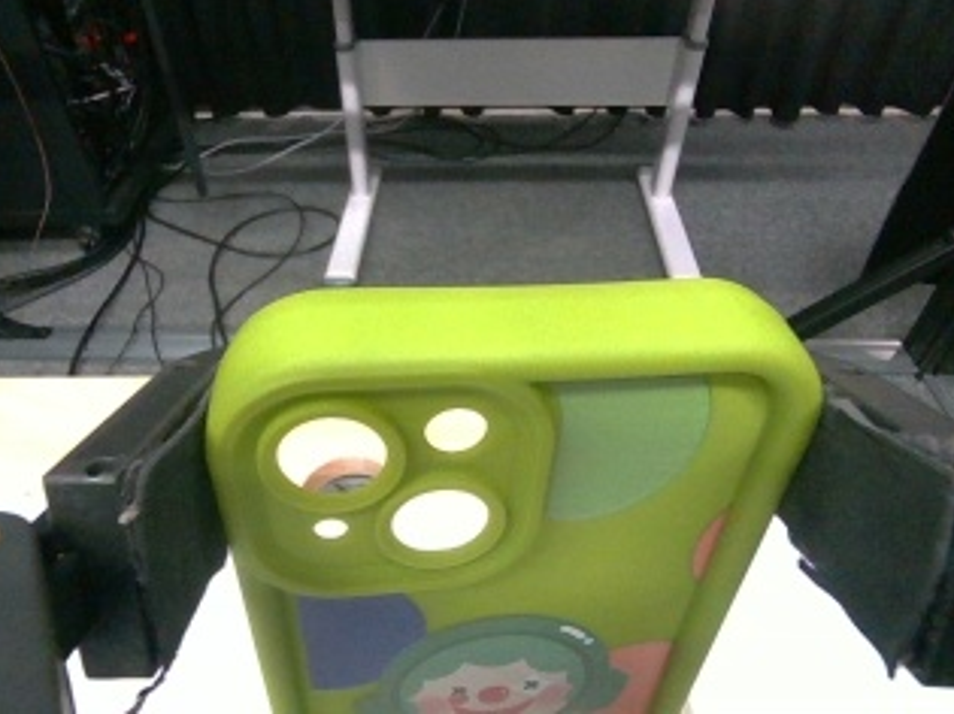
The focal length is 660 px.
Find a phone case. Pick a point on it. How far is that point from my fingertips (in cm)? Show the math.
Where the fingertips would meet: pixel (489, 399), depth ~ 11.2 cm
Phone case: pixel (504, 455), depth ~ 7.9 cm
Ahead = object depth - fingertip depth = 7.9 - 11.2 = -3.3 cm
Right of the fingertips ~ -0.1 cm
Down from the fingertips ~ 0.4 cm
Total distance = sqrt(ahead**2 + right**2 + down**2) = sqrt((-3.3)**2 + (-0.1)**2 + 0.4**2) = 3.3 cm
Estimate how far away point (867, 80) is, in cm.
187.4
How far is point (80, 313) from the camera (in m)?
1.404
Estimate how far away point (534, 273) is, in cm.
148.5
